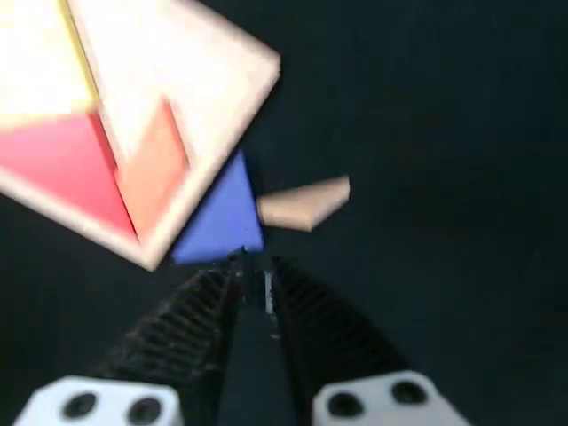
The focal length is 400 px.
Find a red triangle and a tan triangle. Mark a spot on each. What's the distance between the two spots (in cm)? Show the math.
Red triangle: at (62, 155), depth: about 18.6 cm
Tan triangle: at (303, 208), depth: about 20.1 cm
Gap across the image: about 11.4 cm
Depth gap = 20.1 - 18.6 = 1.5 cm
Straight-line distance = sqrt(gap across the image^2 + depth gap^2) = sqrt(11.4^2 + 1.5^2) = 11.5 cm
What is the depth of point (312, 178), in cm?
20.0
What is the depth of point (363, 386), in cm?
7.6
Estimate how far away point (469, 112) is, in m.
0.191
